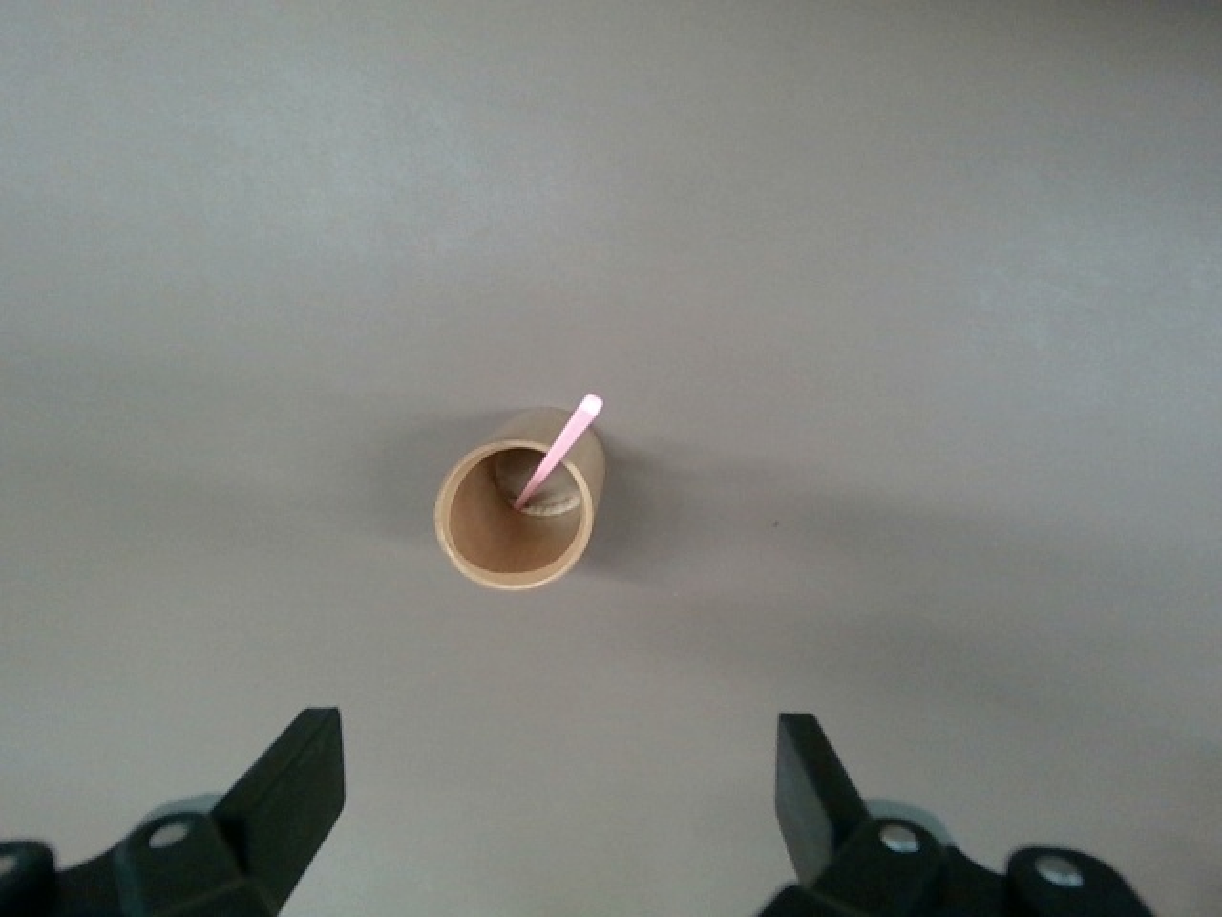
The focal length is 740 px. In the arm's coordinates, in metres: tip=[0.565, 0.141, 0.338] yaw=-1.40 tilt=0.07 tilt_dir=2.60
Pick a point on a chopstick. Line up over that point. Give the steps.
Chopstick: at (558, 449)
Going straight down, the gripper lands at: (619, 464)
Error right in the picture ≈ -0.024 m
Error up in the picture ≈ 0.031 m
Picture right, in the arm's axes = (cos(yaw), sin(yaw)) = (cos(-1.40), sin(-1.40)) = (0.170, -0.985)
Picture up, in the arm's axes = (-sin(yaw), cos(yaw)) = (0.985, 0.170)
Move = error right · picture right + error up · picture up = -0.024 · (0.170, -0.985) + 0.031 · (0.985, 0.170) = (0.026, 0.029) m
Target = tip + move = (0.565, 0.141) + (0.026, 0.029) = (0.591, 0.170) m
Distance to move = √(0.026² + 0.029²) = 0.039 m
Lined up already (within 0.02 m)? 0.039 ≥ 0.02, so no
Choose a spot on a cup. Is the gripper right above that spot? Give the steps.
Cup: at (512, 518)
Going straight down, the gripper lands at: (619, 464)
Error right in the picture ≈ -0.067 m
Error up in the picture ≈ -0.029 m
Picture right, in the arm's axes = (cos(yaw), sin(yaw)) = (cos(-1.40), sin(-1.40)) = (0.170, -0.985)
Picture up, in the arm's axes = (-sin(yaw), cos(yaw)) = (0.985, 0.170)
Move = error right · picture right + error up · picture up = -0.067 · (0.170, -0.985) + (-0.029) · (0.985, 0.170) = (-0.040, 0.061) m
Target = tip + move = (0.565, 0.141) + (-0.040, 0.061) = (0.525, 0.202) m
Distance to move = √((-0.040)² + 0.061²) = 0.073 m
Lined up (within 0.02 m)? 0.073 ≥ 0.02, so no
